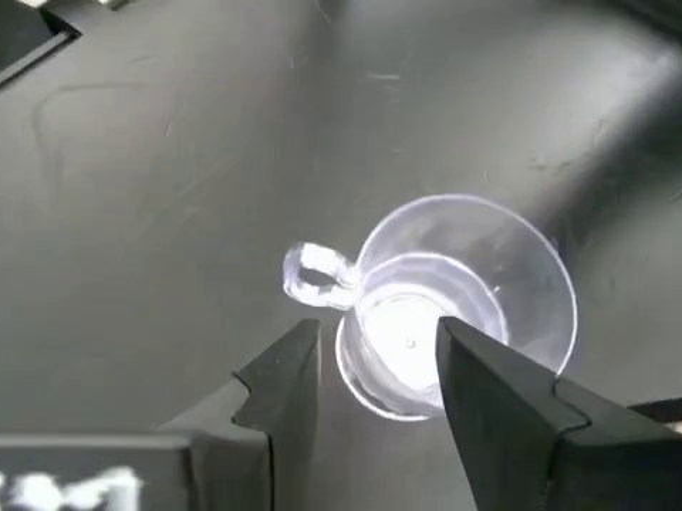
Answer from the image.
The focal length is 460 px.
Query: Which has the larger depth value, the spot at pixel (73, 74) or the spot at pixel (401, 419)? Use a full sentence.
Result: Comparing the spot at pixel (401, 419) and the spot at pixel (73, 74), the more distant object is the spot at pixel (73, 74).
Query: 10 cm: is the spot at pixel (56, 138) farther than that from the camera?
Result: Yes
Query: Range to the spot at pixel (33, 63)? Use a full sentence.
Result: The spot at pixel (33, 63) lies at roughly 26.3 cm from the camera.
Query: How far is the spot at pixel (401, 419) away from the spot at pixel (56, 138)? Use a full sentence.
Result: The straight-line distance between the spot at pixel (401, 419) and the spot at pixel (56, 138) is 23.0 cm.
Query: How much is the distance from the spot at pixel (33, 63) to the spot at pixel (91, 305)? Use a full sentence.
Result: The estimated distance from the spot at pixel (91, 305) to the spot at pixel (33, 63) is 15.8 cm.
